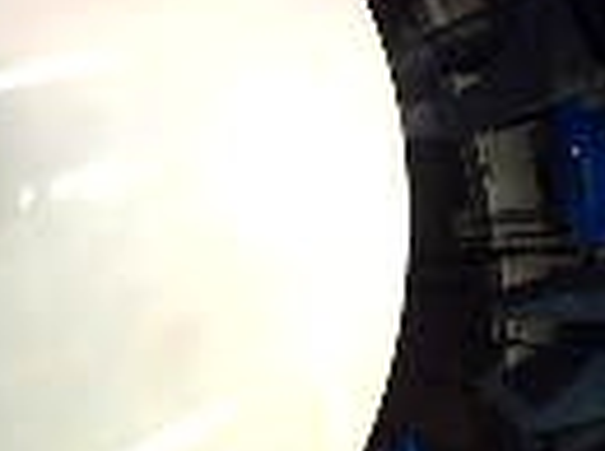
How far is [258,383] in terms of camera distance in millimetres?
238

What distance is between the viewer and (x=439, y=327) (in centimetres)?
174.7

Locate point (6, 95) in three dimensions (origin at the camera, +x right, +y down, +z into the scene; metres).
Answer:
(-0.167, -0.070, 0.147)

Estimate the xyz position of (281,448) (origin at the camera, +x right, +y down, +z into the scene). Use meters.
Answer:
(-0.014, 0.174, 0.245)

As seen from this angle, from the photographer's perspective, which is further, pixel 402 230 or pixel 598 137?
pixel 598 137

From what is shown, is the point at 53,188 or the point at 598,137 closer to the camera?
the point at 53,188

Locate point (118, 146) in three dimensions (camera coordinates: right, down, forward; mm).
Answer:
(-111, -46, 189)

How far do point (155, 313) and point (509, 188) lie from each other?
258.7 cm

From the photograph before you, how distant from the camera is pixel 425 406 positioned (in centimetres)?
164.1

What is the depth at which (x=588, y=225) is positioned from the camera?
38.93 inches

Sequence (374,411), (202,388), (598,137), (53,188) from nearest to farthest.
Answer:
(53,188) → (202,388) → (374,411) → (598,137)

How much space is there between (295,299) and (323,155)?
12.1 centimetres

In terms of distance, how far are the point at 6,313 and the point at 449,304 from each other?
6.439 feet

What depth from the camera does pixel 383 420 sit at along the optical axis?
4.728ft

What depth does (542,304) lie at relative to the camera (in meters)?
1.041

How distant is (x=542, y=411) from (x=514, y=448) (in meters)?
0.412

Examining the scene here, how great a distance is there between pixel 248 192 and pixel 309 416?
183 mm

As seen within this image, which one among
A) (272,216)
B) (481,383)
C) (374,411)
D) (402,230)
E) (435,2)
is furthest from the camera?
(435,2)

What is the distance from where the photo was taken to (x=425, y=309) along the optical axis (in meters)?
1.674

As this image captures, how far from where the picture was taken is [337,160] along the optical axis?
29.9 cm

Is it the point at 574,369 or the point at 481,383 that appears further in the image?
the point at 481,383

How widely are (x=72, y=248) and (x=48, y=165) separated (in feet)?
0.162

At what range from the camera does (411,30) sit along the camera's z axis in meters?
1.912
